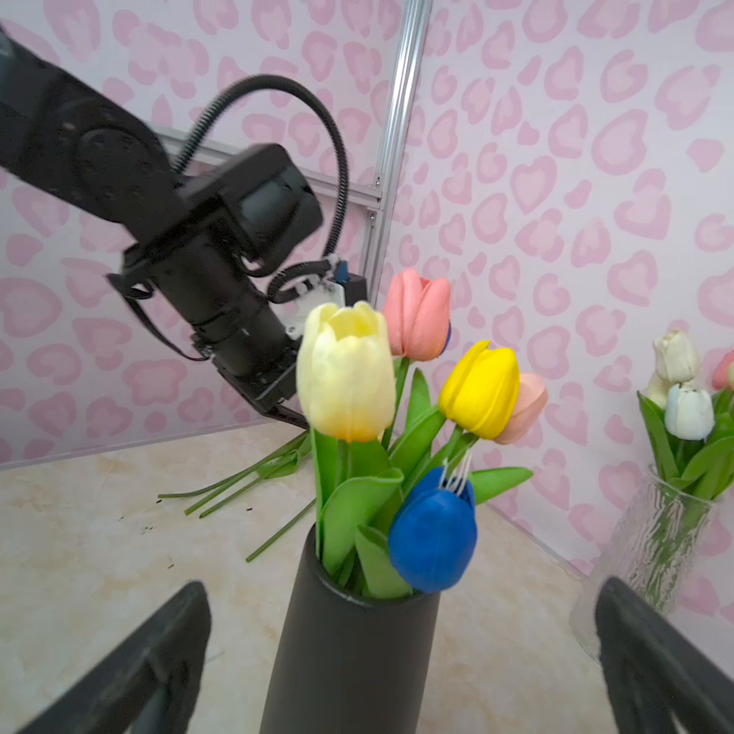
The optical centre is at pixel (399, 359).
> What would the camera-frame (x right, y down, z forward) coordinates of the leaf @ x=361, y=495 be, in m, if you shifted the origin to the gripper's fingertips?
(-0.014, -0.006, 0.060)
